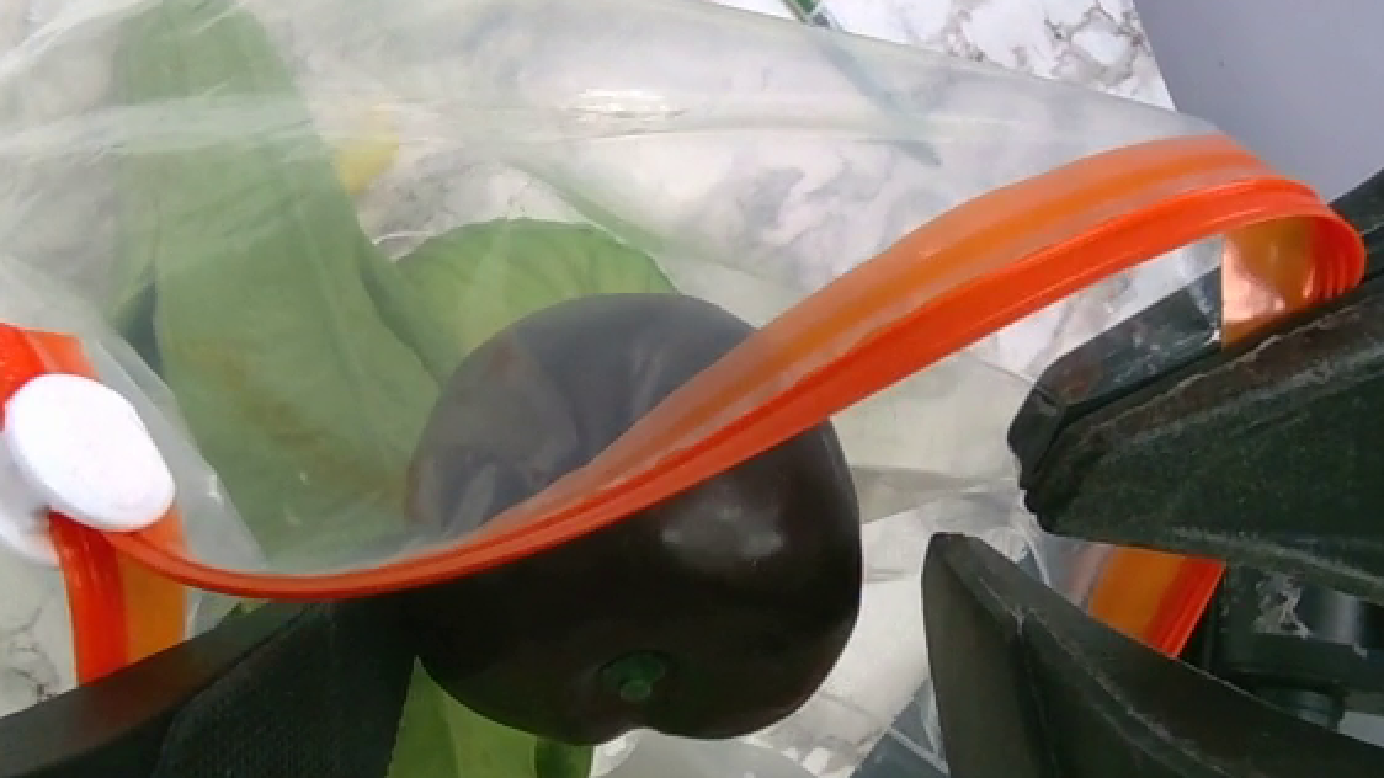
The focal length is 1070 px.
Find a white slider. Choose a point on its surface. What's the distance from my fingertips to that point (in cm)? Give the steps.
Where the fingertips would meet: at (671, 557), depth ≈ 14.9 cm
White slider: at (72, 459), depth ≈ 9.9 cm
Forward = object depth - fingertip depth = 9.9 - 14.9 = -5.0 cm
Right of the fingertips ≈ -5.4 cm
Down from the fingertips ≈ -1.5 cm
Total distance = sqrt(forward^2 + right^2 + down^2) = sqrt((-5.0)^2 + (-5.4)^2 + (-1.5)^2) = 7.5 cm
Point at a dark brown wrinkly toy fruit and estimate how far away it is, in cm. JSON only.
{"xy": [666, 626], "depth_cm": 11.7}
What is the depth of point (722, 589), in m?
0.12
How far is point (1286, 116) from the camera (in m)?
0.63
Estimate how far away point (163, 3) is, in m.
0.28
